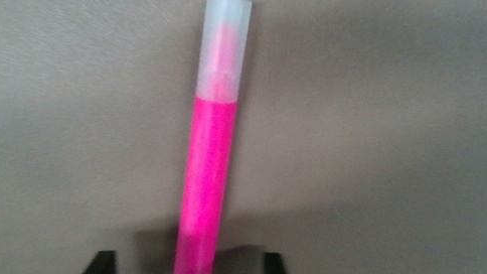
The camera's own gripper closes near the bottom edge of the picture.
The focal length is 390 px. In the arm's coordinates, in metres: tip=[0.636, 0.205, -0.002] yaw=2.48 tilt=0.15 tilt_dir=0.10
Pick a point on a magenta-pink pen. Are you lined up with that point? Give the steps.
Magenta-pink pen: pixel (227, 15)
Spot straight below the gripper: (192, 272)
Offset right in the picture ≈ 0.015 m
Offset up in the picture ≈ 0.103 m
Picture right, in the arm's axes = (cos(yaw), sin(yaw)) = (cos(2.48), sin(2.48)) = (-0.789, 0.614)
Picture up, in the arm's axes = (-sin(yaw), cos(yaw)) = (-0.614, -0.789)
Move = offset right · picture right + offset up · picture up = 0.015 · (-0.789, 0.614) + 0.103 · (-0.614, -0.789) = (-0.075, -0.072) m
Goal = tip + move = (0.636, 0.205) + (-0.075, -0.072) = (0.561, 0.133) m
Length of the move = √((-0.075)² + (-0.072)²) = 0.104 m
Lined up (within 0.02 m)? 0.104 ≥ 0.02, so no
